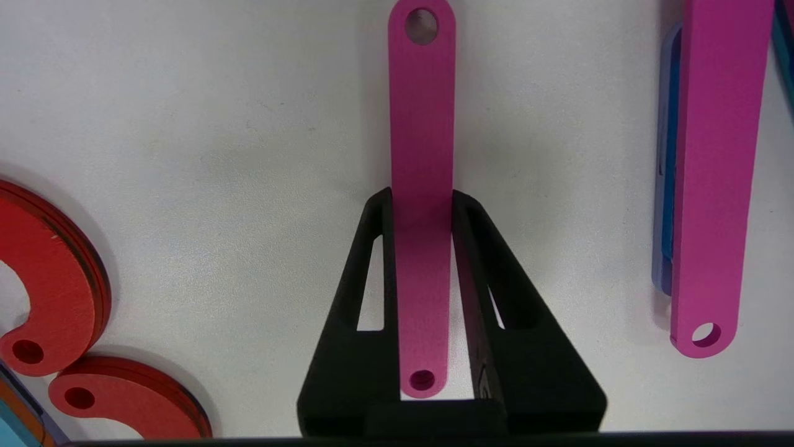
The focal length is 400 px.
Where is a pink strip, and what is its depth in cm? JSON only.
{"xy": [420, 63], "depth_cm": 9.8}
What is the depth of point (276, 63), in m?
0.111
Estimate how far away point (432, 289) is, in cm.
12.1
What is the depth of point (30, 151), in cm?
11.8
